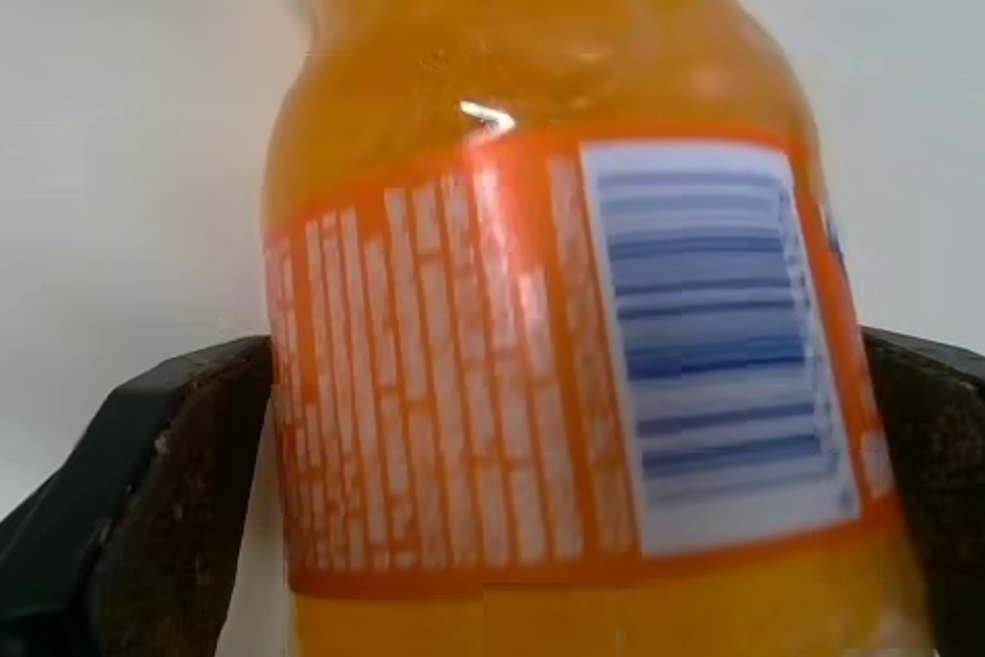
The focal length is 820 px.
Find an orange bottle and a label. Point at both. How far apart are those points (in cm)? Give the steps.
Orange bottle: at (595, 534), depth ≈ 6.7 cm
Label: at (573, 356), depth ≈ 6.9 cm
Offset across the image ≈ 1.4 cm
Depth offset = 6.9 − 6.7 = 0.2 cm
Distance = √(offset across the image² + depth offset²) = √(1.4² + 0.2²) = 1.4 cm
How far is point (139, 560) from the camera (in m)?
0.063
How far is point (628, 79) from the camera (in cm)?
7.4
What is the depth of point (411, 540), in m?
0.070
